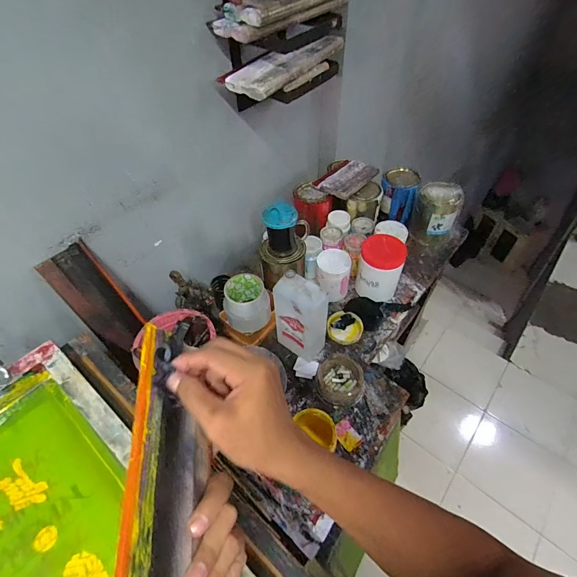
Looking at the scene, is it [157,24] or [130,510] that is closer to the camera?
[130,510]

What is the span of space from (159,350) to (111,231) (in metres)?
0.52

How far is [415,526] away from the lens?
31.4cm

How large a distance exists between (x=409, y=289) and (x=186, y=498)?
0.76 m

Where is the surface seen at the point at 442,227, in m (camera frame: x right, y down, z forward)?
(0.428, -0.169, 0.949)

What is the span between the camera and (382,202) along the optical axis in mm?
1023

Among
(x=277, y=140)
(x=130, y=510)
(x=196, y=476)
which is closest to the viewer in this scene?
(x=130, y=510)

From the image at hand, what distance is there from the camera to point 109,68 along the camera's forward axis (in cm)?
62.4

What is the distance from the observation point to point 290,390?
2.362ft

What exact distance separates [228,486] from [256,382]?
10.2 centimetres

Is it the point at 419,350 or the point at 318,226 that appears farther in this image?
the point at 419,350

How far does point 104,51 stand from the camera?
0.61 meters

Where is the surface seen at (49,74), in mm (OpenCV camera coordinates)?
(-412, -369, 589)

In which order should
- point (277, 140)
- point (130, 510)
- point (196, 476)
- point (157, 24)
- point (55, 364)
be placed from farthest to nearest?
point (277, 140)
point (157, 24)
point (55, 364)
point (196, 476)
point (130, 510)

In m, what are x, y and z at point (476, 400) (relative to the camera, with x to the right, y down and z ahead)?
(0.842, 0.504, 1.529)

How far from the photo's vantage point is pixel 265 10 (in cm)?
57.5

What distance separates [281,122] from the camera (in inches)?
36.57

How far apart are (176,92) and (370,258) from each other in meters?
0.53

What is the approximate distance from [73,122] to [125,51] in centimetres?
16.2

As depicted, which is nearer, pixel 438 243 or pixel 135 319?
pixel 135 319

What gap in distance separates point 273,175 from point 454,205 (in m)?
0.52

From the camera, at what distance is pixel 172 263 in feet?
2.85

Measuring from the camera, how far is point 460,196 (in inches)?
35.58
